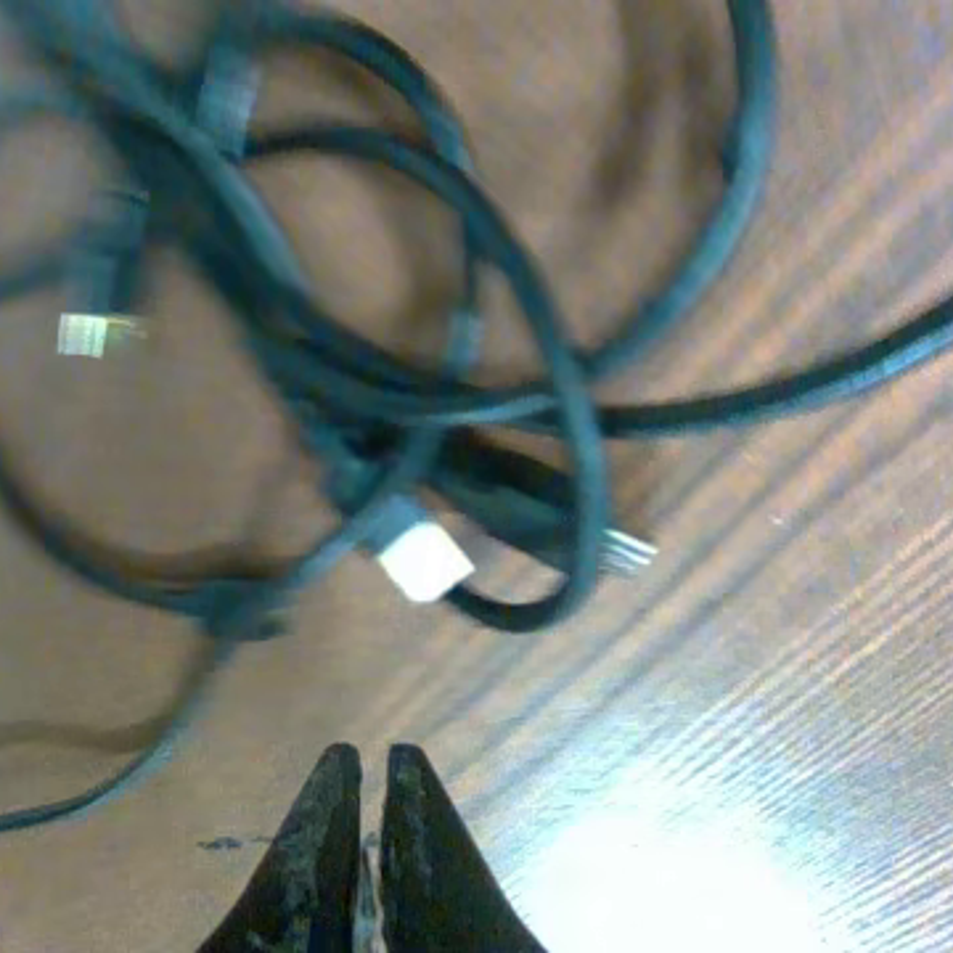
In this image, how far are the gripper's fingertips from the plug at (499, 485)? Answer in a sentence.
The gap between the jaw tips and the plug at (499, 485) is about 0.090 meters.
